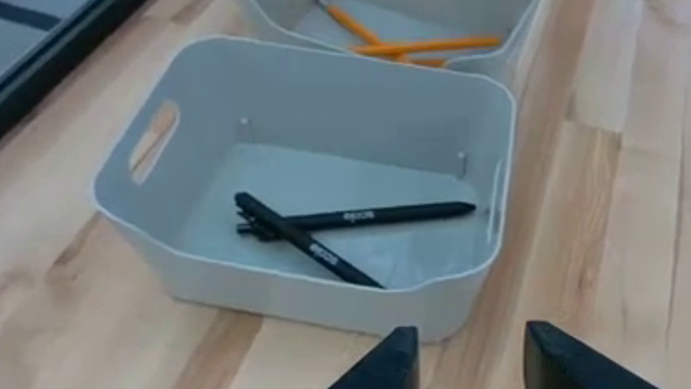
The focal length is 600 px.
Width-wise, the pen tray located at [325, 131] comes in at 8.0 in.
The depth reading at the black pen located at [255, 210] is 13.7 in.
